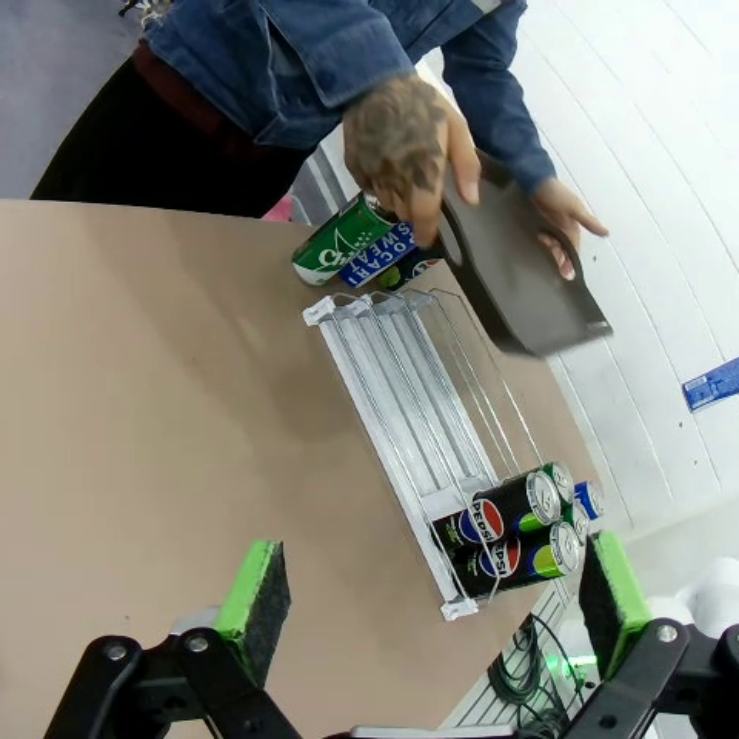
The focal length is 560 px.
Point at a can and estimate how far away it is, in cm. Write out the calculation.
Position in the image: (361, 222)
Endpoints: (326, 222), (353, 254)
Apparent size = sqrt((353 - 326)**2 + (254 - 222)**2) = 42 px
True size ~ 4.6 cm
Depth = focal length * true size / apparent size = 560 * 4.6 / 42 = 61.3 cm
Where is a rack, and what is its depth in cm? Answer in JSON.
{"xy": [442, 419], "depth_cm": 71.7}
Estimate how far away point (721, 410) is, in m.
1.642
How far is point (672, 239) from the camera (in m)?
1.648
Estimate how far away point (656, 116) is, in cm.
158.5
